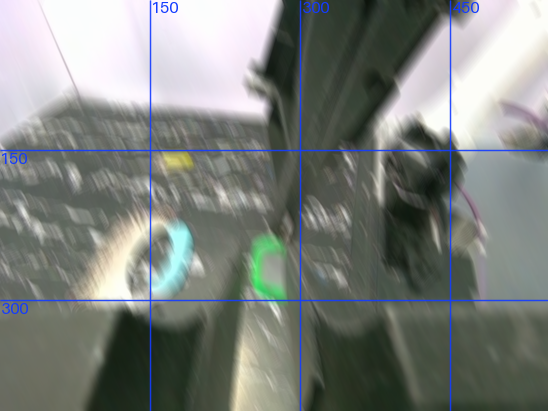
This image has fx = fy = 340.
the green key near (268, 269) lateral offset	2 mm to the right
